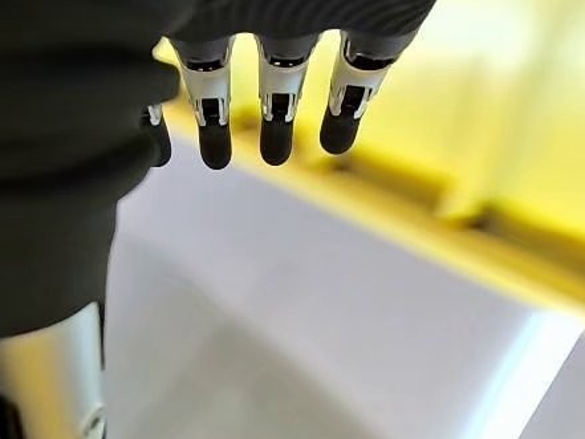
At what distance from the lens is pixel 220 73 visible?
0.15 meters

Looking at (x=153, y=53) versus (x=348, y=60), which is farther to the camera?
(x=348, y=60)

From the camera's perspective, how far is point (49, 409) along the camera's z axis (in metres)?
0.07

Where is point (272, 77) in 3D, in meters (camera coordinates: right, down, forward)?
(-0.008, -0.052, 0.157)

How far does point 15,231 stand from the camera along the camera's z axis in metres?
0.05

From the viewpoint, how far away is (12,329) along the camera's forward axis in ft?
0.20

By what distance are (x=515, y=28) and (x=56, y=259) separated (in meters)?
0.29

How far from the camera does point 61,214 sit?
5.6 centimetres

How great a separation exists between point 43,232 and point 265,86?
4.87 inches

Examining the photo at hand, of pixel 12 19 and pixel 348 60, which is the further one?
pixel 348 60

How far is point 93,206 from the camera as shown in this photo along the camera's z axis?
58 mm

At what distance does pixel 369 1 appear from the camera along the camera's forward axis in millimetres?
85

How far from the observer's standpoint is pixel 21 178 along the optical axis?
52mm

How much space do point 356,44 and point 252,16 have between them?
0.157ft

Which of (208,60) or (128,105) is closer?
(128,105)

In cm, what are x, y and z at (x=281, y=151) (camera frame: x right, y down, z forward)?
(-0.5, -3.2, 19.8)

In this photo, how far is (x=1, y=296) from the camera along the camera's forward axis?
0.194 feet

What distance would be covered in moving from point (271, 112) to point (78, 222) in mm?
130

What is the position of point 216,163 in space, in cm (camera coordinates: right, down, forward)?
(-3.5, -2.6, 19.2)

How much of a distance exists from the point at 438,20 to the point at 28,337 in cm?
29.3

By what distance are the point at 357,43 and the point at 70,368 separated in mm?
109
